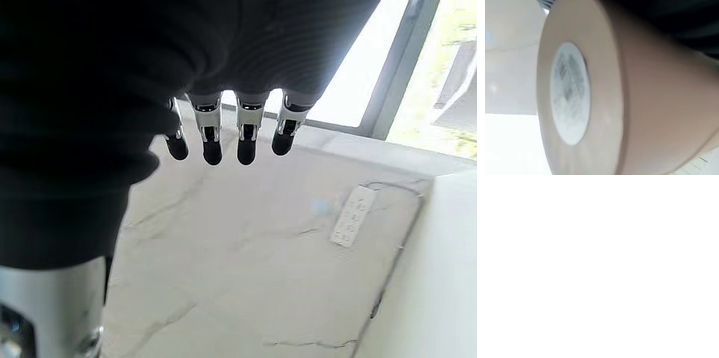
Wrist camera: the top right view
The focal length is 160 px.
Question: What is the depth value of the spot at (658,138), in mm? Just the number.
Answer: 57

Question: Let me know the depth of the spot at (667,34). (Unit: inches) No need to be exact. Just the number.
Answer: 3

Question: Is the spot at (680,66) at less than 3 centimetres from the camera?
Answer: No.

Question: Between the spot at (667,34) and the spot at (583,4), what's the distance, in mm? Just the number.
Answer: 36

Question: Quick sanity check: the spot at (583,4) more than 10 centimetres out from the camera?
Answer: No.

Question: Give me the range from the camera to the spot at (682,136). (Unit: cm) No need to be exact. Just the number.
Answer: 6

